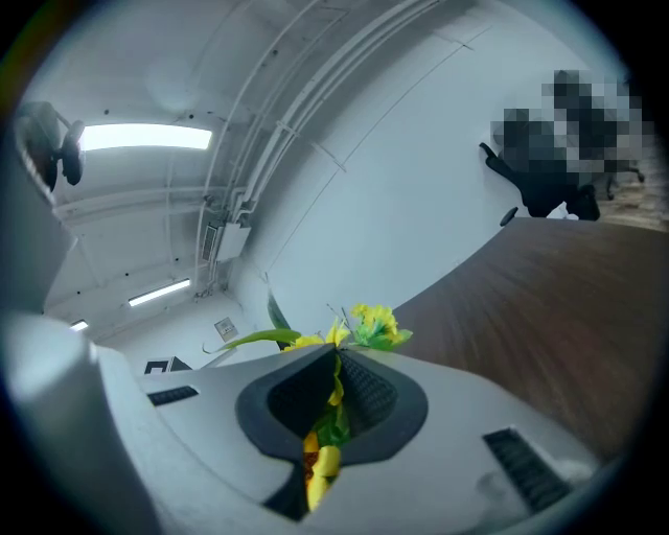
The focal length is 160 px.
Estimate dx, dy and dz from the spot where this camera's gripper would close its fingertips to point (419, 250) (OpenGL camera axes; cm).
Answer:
(93.2, 20.4, -149.5)

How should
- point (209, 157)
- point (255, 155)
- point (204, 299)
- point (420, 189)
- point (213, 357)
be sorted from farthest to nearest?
point (204, 299)
point (213, 357)
point (255, 155)
point (209, 157)
point (420, 189)

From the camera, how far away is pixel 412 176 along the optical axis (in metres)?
1.421

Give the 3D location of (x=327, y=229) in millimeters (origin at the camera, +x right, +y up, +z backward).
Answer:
(-101, 469, -2093)

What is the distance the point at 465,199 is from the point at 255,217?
10.453 feet

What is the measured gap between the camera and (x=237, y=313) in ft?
12.614

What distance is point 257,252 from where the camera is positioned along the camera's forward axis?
296.1cm

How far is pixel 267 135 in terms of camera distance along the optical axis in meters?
1.922

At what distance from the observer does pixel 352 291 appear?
216.0cm

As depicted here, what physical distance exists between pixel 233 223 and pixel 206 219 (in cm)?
73.7

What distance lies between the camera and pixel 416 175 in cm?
139.7

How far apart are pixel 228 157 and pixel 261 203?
948 mm

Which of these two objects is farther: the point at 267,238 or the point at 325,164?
the point at 267,238

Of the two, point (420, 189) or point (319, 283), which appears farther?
point (319, 283)

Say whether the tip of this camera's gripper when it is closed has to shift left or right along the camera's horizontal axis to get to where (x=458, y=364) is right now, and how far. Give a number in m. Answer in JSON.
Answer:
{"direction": "right", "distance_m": 0.262}

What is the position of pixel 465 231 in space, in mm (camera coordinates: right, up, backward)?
(1315, 329, -1307)

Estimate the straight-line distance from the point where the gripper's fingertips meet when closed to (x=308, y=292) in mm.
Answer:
2530

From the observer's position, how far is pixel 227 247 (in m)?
2.507

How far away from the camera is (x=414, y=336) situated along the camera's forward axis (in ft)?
1.480

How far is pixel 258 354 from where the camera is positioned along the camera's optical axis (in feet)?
11.906

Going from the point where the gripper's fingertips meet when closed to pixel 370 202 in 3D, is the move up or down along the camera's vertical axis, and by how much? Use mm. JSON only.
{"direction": "up", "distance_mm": 766}

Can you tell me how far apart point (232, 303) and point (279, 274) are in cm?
234.3

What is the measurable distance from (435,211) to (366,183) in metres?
0.817

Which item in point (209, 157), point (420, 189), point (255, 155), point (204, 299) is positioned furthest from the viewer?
point (204, 299)

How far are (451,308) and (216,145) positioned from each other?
2266mm

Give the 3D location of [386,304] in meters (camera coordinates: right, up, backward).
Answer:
(0.668, -0.531, -1.973)

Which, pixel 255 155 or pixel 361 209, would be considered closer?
pixel 361 209
